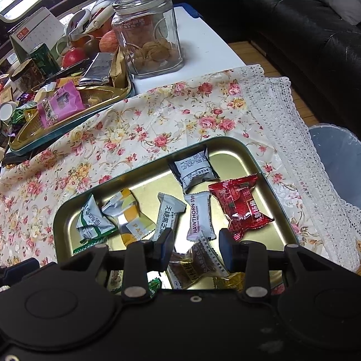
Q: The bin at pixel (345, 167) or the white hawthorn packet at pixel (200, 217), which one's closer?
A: the white hawthorn packet
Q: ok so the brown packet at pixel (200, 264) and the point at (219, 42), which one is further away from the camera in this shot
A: the point at (219, 42)
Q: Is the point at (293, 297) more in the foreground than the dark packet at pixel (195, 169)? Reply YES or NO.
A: YES
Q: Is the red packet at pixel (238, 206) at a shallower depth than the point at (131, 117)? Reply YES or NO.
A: YES
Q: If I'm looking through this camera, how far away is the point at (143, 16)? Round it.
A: 11in
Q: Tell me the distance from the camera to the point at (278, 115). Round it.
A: 12in
